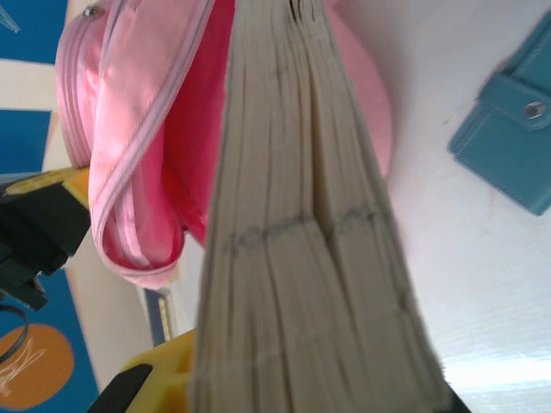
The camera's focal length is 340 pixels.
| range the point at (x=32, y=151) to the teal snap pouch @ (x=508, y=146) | 89.9 cm |
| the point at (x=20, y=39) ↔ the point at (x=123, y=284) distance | 57.9 cm |
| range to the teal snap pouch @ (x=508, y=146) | 22.4 cm |
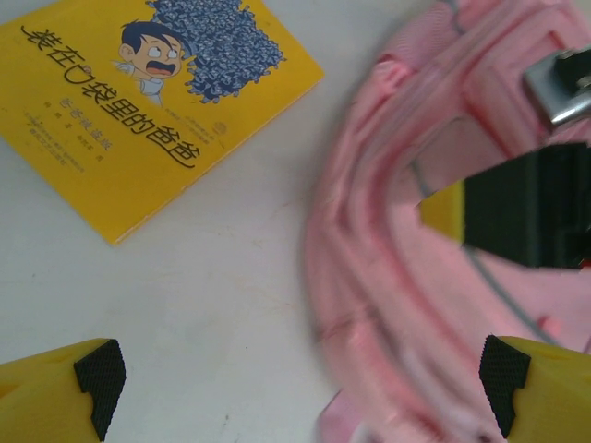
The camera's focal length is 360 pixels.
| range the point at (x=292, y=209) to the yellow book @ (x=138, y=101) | 12.9 cm |
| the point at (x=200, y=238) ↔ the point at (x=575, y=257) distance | 21.9 cm |
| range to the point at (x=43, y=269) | 20.9 cm |
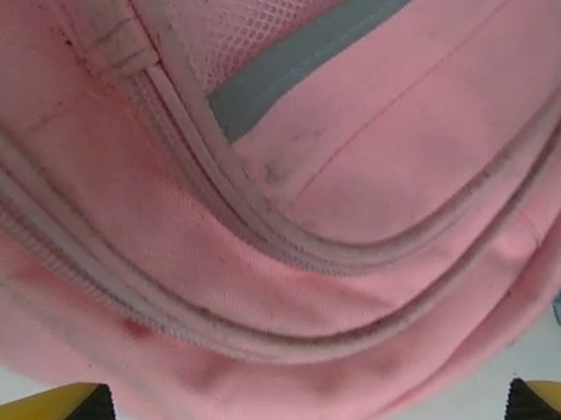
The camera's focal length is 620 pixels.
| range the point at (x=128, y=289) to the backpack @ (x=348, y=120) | 6.3 cm |
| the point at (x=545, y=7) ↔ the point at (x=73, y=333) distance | 17.0 cm |
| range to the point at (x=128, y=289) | 12.9 cm |
